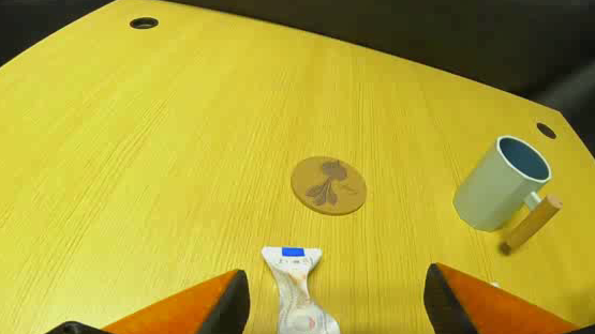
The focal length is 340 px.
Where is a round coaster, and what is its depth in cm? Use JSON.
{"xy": [327, 185], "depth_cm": 33.9}
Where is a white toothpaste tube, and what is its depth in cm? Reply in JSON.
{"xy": [309, 330], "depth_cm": 19.8}
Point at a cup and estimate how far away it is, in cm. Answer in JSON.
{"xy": [514, 171], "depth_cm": 29.1}
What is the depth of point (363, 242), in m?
0.299
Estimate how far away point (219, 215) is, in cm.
27.8
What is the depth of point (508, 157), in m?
0.341
